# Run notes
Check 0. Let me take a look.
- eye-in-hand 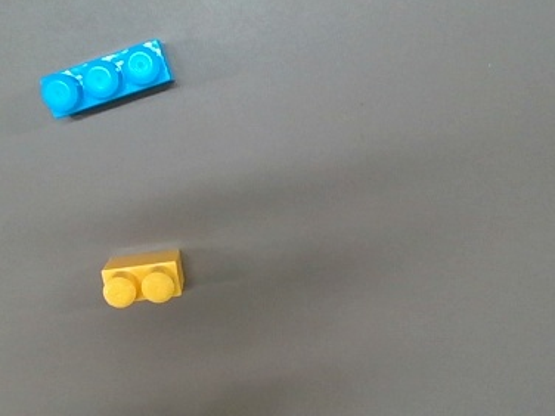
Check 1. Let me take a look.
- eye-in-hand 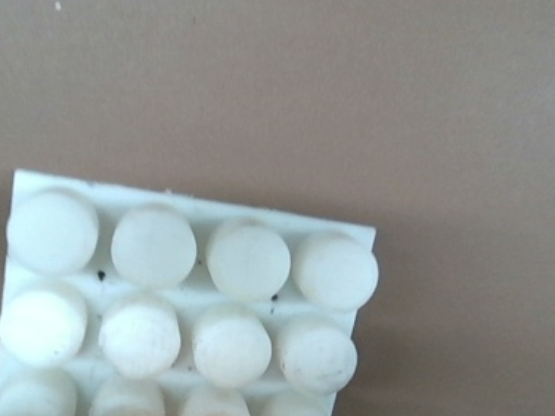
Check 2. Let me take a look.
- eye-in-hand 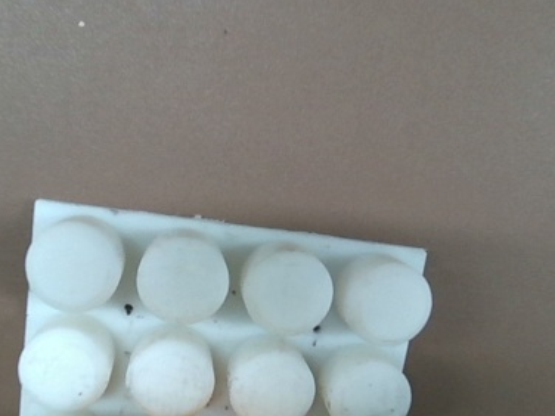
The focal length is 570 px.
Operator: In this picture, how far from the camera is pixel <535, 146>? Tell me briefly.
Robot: About 20.2 centimetres from the camera.
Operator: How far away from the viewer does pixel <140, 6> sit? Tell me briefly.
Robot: It's roughly 17.5 centimetres from the lens.
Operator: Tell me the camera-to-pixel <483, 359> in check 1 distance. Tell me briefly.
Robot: Its depth is about 24.1 centimetres.
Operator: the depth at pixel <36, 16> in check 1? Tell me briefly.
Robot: Estimated at 18.0 centimetres.
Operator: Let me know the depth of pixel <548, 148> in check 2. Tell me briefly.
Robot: Depth: 20.3 centimetres.
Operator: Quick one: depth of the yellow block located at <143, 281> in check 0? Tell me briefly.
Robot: Around 45.3 centimetres.
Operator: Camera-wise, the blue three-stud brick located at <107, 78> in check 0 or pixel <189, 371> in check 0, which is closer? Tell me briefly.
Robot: I'd say the blue three-stud brick located at <107, 78> in check 0.
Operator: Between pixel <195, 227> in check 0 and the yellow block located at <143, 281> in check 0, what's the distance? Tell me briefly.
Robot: It's about 6.9 centimetres.
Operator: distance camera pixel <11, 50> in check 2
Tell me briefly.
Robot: 17.0 centimetres or so.
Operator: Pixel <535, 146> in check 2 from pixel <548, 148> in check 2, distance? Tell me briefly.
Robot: That's roughly 0.5 centimetres.
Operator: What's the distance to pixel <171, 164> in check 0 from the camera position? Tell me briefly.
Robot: Pixel <171, 164> in check 0 sits about 48.1 centimetres away.
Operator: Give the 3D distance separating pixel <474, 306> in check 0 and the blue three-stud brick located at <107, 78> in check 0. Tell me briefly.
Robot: Roughly 37.6 centimetres.
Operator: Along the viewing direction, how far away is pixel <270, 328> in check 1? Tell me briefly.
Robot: Depth: 20.4 centimetres.
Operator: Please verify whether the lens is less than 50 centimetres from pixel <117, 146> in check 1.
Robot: yes
